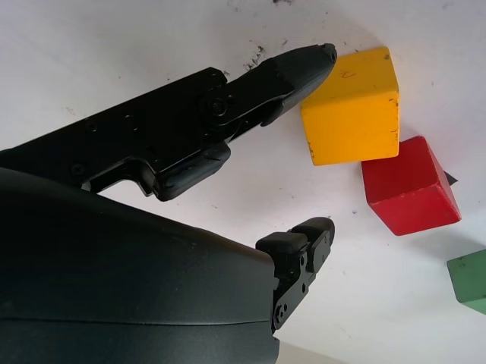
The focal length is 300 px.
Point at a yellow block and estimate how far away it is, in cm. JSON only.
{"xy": [352, 107], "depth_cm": 15.2}
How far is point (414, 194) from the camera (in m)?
0.188
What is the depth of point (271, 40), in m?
0.178
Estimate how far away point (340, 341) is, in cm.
58.3
